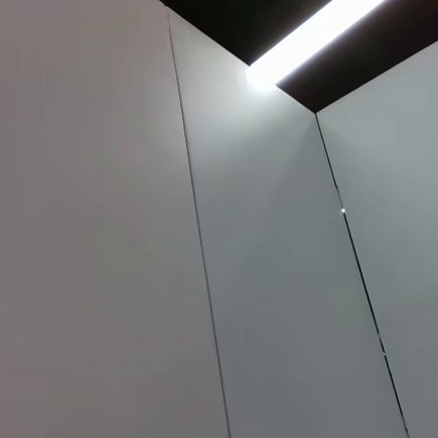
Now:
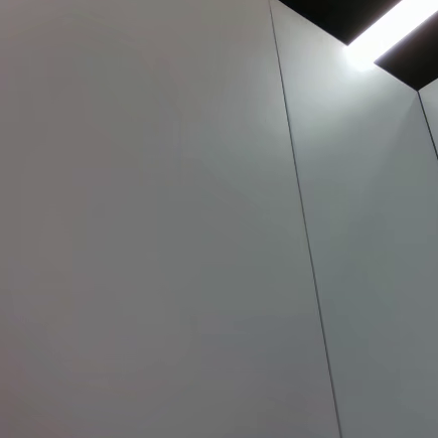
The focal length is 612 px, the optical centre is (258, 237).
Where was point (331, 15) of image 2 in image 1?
[234, 35]
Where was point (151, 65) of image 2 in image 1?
[37, 76]
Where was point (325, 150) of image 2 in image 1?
[224, 170]
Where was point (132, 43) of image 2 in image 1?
[16, 51]
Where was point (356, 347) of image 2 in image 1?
[253, 372]
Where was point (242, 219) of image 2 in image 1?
[135, 240]
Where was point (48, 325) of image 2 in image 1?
out of view
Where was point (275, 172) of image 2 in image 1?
[172, 192]
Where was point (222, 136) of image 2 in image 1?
[114, 153]
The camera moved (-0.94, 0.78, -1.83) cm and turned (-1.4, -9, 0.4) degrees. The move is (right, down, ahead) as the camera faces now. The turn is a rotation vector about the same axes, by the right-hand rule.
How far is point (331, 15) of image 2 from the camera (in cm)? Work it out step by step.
Match in image 1: (234, 35)
Lens distortion: small
With the camera's turn undone = (234, 35) rotated by (1.4, 9, -0.4) degrees = (329, 17)
Disparity in x = 329 - 331 = -2 px, too small to triangulate
Estimated depth ≈ 306.0 cm
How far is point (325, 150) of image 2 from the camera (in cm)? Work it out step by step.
Match in image 1: (224, 170)
Lens distortion: small
With the camera's turn undone = (224, 170) rotated by (1.4, 9, -0.4) degrees = (320, 154)
Disparity in x = 320 - 325 = -5 px, too small to triangulate
Estimated depth ≈ 90.3 cm
